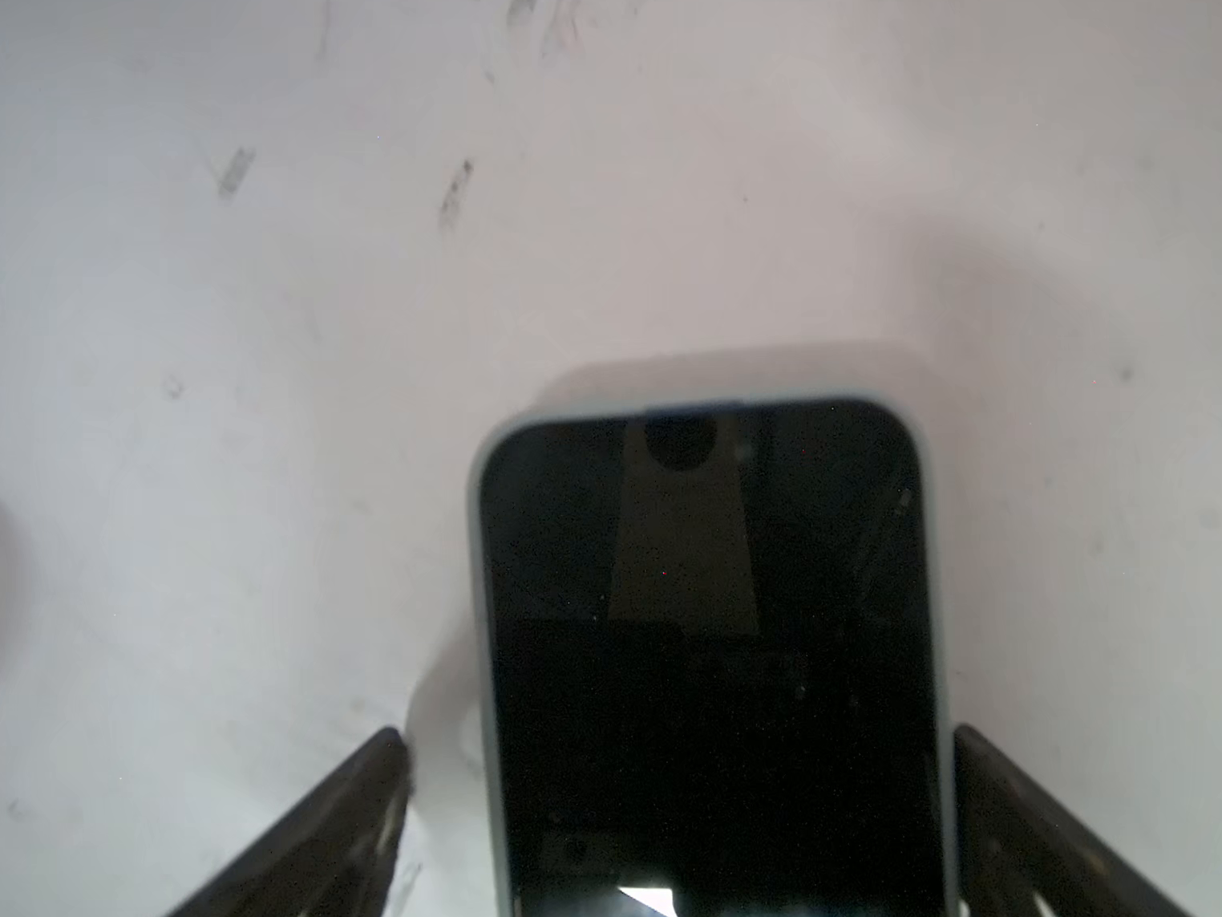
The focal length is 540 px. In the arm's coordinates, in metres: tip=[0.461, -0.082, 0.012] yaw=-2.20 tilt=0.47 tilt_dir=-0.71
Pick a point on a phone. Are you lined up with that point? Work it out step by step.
Phone: pixel (710, 645)
Spot straight below the gripper: (670, 753)
Offset right in the picture ≈ 0.006 m
Offset up in the picture ≈ 0.021 m
Picture right, in the arm's axes = (cos(yaw), sin(yaw)) = (cos(-2.20), sin(-2.20)) = (-0.589, -0.808)
Picture up, in the arm's axes = (-sin(yaw), cos(yaw)) = (0.808, -0.589)
Move = offset right * picture right + offset up * picture up = 0.006 * (-0.589, -0.808) + 0.021 * (0.808, -0.589) = (0.013, -0.017) m
Goal = tip + move = (0.461, -0.082) + (0.013, -0.017) = (0.474, -0.099) m
Length of the move = sqrt(0.013^2 + (-0.017)^2) = 0.021 m
Lined up (within 0.02 m)? 0.021 >= 0.02, so no
